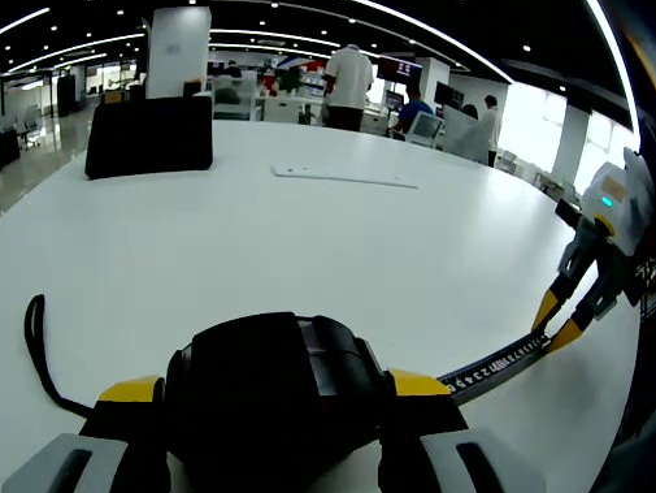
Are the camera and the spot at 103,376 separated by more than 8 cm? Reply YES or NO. YES
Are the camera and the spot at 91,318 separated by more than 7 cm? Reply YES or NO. YES
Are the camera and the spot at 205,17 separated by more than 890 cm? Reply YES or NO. NO
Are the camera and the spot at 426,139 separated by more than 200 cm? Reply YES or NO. YES
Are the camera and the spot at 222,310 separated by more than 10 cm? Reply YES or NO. YES
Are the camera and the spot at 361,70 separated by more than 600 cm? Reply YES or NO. NO
